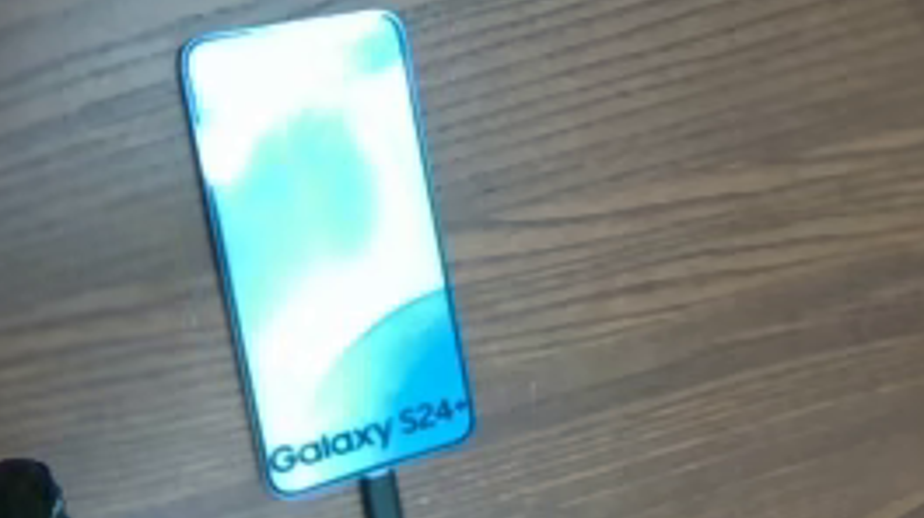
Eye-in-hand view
The true length of the phone at column 299, row 85, not its pixel size, is 15.7 cm.
The breadth of the phone at column 299, row 85 is about 7.4 cm.
